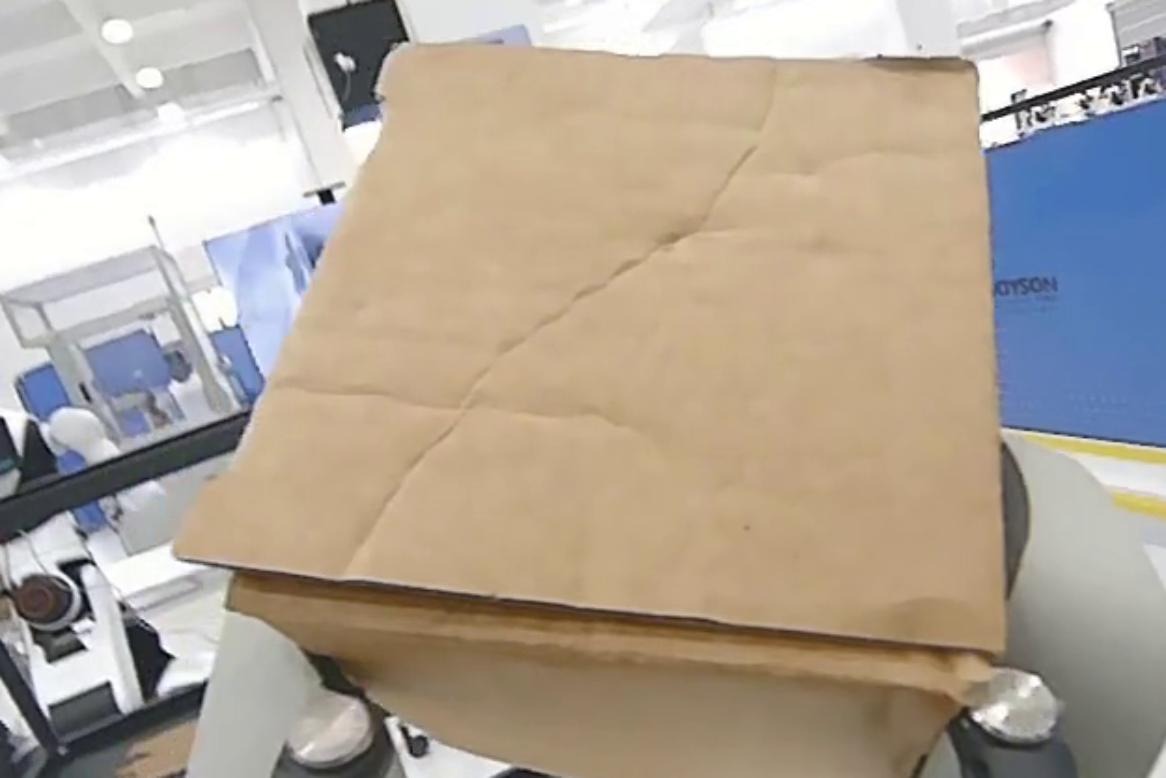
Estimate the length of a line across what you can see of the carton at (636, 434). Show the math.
Physical size ~ 7.9 cm
Opposite edges: (252, 424), (1001, 444)
Size in the image = sqrt((1001 - 252)**2 + (444 - 424)**2) = 749 px
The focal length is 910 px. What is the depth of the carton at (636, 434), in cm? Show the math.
Distance = focal length * physical size / size in the image = 910 * 7.9 / 749 = 9.6 cm
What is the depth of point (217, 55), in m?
4.856
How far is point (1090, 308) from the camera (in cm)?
198.6
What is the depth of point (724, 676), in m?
0.087
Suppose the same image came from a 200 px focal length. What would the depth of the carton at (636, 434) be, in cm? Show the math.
Distance = focal length * physical size / size in the image = 200 * 7.9 / 749 = 2.1 cm
